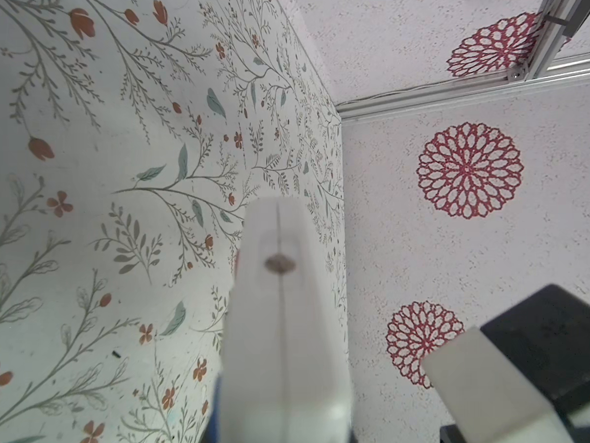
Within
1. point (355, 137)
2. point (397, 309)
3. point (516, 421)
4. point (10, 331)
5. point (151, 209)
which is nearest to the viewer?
point (516, 421)

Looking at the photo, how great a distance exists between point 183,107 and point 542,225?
75.5 cm

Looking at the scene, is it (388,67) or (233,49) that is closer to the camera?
(233,49)

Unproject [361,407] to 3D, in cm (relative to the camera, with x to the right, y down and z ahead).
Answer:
(14.9, 39.9, 78.3)

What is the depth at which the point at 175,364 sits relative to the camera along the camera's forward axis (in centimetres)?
23.6

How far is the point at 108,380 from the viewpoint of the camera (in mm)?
185

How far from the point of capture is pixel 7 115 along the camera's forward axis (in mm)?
141

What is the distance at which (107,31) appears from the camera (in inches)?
7.52

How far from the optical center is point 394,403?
29.98 inches

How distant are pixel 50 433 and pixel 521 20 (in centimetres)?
80.3

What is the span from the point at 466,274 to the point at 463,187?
0.598 feet

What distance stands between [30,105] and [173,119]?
0.102m

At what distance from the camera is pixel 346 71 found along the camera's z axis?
28.65 inches

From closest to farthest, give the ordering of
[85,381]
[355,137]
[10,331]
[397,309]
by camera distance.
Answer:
[10,331]
[85,381]
[397,309]
[355,137]

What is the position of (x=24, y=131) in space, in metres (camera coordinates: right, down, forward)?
(-0.127, -0.040, 0.147)

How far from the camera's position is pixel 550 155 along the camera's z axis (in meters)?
0.712

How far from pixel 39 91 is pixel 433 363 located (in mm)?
201

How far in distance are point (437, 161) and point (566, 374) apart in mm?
780

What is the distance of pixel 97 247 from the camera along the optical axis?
18.1 centimetres

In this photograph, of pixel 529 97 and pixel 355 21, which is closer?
pixel 355 21

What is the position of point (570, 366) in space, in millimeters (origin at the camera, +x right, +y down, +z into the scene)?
(63, 31, 81)

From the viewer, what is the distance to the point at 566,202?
2.280 feet

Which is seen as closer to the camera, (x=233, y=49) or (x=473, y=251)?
(x=233, y=49)
